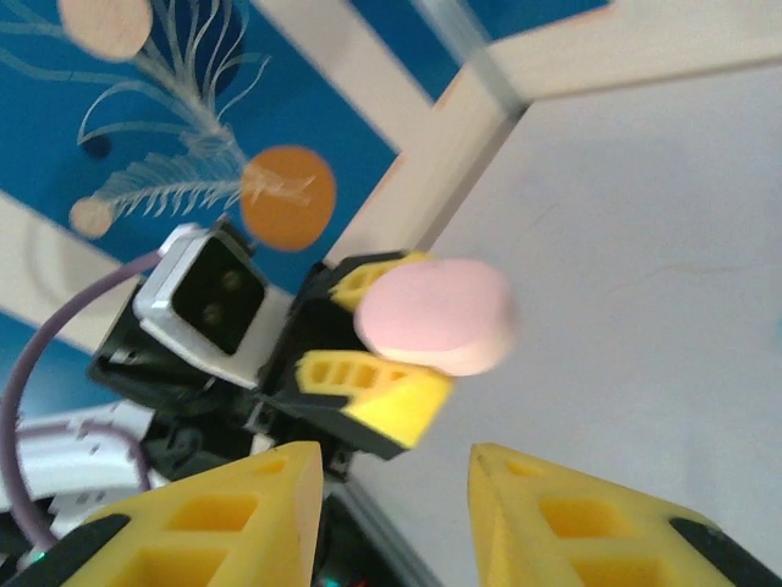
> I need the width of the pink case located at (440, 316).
Something like 42 mm.
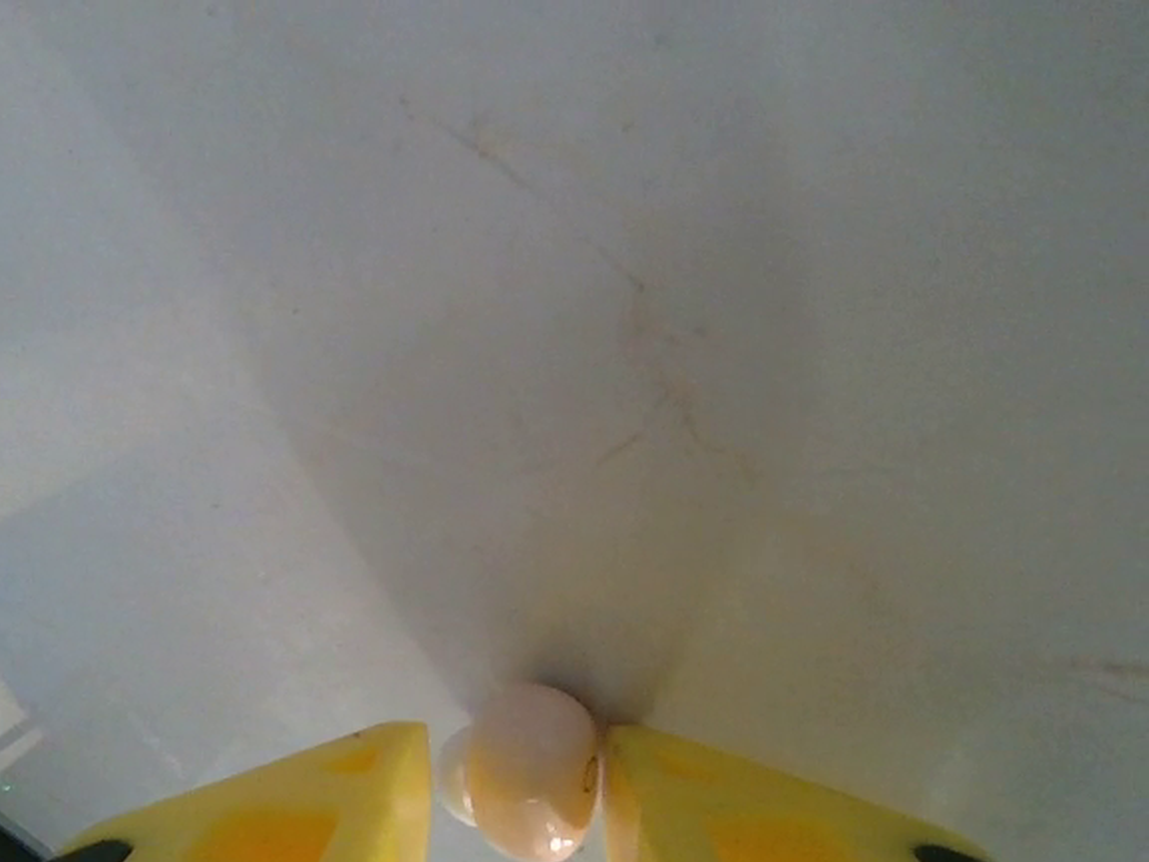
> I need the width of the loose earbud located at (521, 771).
Something like 16 mm.
